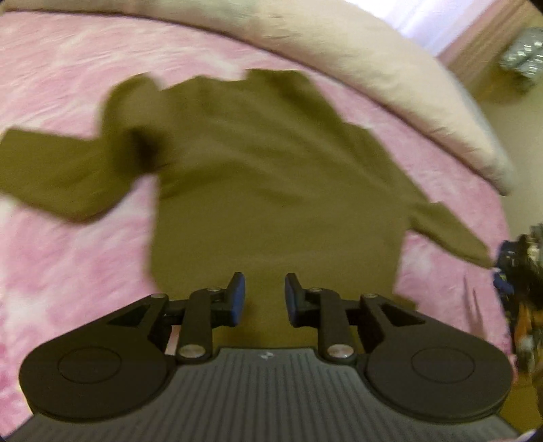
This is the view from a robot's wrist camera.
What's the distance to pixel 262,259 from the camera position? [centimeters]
Roughly 25.1 centimeters from the viewpoint.
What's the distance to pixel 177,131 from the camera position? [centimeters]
Roughly 26.1 centimeters from the viewpoint.
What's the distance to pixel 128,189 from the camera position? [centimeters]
Roughly 23.1 centimeters from the viewpoint.
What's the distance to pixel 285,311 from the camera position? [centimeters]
Roughly 23.6 centimeters from the viewpoint.
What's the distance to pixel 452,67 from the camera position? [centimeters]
Roughly 123.9 centimeters from the viewpoint.
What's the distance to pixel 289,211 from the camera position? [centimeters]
Roughly 28.7 centimeters from the viewpoint.
